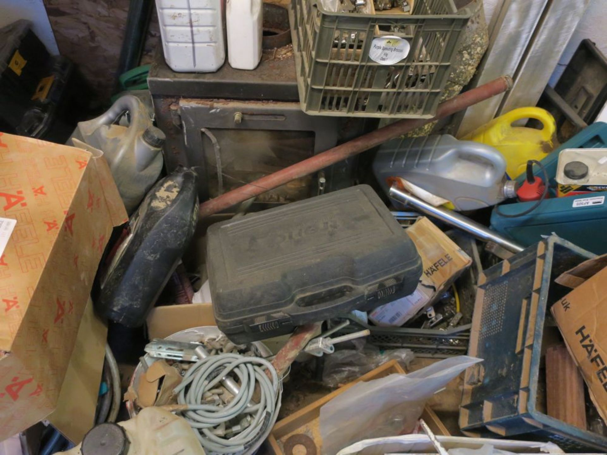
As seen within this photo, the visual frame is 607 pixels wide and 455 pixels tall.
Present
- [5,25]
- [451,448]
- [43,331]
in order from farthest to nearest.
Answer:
[5,25]
[451,448]
[43,331]

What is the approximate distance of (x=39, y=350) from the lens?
915mm

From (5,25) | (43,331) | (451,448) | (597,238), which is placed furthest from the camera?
(5,25)

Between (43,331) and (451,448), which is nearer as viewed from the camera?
(43,331)

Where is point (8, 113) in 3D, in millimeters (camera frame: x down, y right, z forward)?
(-421, -1093, 1727)

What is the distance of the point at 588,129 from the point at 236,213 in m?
1.23

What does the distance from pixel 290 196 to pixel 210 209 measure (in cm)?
34

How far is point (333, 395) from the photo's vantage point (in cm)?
137

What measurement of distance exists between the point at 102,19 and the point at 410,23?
1466 mm

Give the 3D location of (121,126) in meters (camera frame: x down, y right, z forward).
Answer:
(-0.29, -0.51, 1.32)

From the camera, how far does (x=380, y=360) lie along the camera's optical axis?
5.16ft

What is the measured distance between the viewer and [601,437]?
117 cm

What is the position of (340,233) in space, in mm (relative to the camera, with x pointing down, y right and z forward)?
(15, 95, 1208)

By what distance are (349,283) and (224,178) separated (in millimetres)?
629

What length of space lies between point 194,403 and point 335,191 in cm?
76

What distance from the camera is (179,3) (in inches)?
45.9

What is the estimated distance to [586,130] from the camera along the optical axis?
1589 mm

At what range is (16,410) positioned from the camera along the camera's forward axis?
91 centimetres

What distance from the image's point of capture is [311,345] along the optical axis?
3.99 feet

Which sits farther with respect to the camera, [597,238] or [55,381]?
[597,238]

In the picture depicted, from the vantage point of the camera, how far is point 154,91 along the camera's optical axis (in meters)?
1.30

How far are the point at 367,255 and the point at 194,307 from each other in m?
0.56
